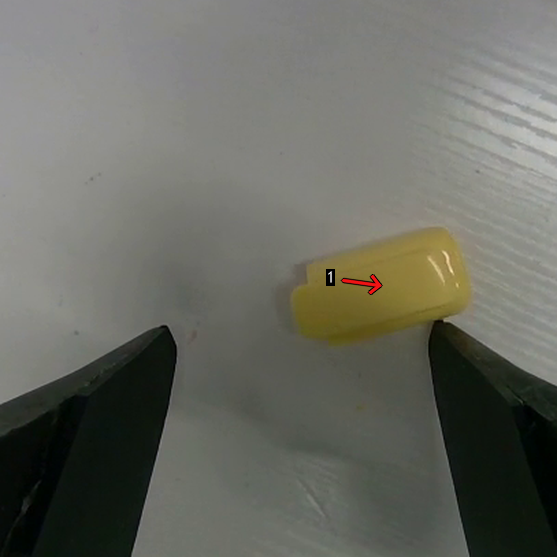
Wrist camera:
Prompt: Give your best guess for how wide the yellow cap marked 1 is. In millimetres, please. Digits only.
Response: 25

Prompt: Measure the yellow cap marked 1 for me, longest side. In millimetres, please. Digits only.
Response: 47

